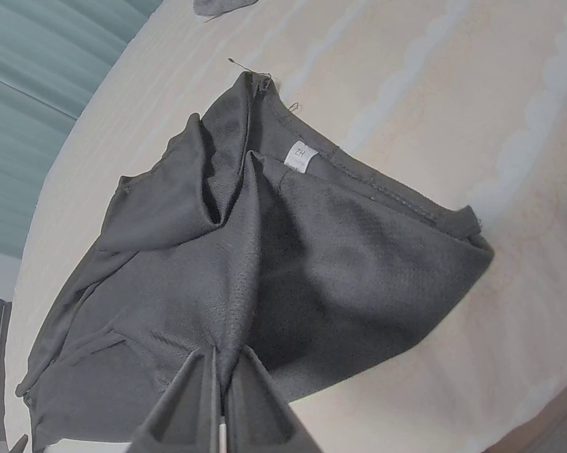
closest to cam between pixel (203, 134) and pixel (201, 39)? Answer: I'd say pixel (203, 134).
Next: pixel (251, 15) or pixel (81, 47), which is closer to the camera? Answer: Pixel (251, 15) is closer.
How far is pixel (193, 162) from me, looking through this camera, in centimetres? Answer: Estimated at 17.8 cm.
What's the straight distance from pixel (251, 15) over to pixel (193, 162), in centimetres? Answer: Estimated: 23.3 cm.
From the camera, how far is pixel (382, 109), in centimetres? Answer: It's about 13.7 cm away.
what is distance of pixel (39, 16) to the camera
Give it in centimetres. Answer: Looks like 65.3 cm.
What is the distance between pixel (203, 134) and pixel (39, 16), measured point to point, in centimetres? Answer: 164.1 cm
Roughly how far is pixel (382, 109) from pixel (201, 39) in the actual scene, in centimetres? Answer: Straight line: 33.2 cm.
